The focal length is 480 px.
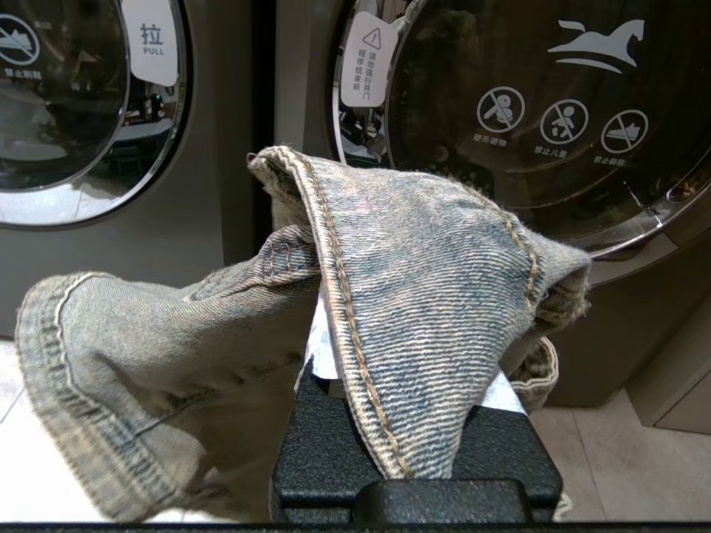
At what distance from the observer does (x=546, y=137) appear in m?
0.577

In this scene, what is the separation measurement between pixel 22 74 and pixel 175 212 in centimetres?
24.1

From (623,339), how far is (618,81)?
461 mm

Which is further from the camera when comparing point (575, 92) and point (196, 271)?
point (196, 271)

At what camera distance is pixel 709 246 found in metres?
0.697

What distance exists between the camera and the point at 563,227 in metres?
0.665

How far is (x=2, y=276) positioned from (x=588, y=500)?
1038mm

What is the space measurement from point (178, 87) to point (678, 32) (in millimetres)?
554

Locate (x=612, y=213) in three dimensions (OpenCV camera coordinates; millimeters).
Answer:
(346, -71, 651)

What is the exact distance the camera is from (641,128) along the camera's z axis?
571 millimetres

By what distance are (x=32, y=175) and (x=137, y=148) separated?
16.2 cm

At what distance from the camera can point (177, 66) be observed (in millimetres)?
550

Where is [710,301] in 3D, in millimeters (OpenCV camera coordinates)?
(581, 58, 787)

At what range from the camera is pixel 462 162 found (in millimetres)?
599

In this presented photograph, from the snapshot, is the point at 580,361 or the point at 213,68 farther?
the point at 580,361

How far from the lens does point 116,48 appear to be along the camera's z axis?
54.2 centimetres

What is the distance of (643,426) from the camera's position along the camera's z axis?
3.053 ft

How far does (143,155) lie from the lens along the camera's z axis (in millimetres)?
617

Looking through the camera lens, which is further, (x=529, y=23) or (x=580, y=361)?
(x=580, y=361)

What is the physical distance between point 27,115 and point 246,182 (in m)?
0.284

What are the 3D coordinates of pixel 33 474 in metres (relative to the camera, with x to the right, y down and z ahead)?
(-0.493, 0.318, 0.712)
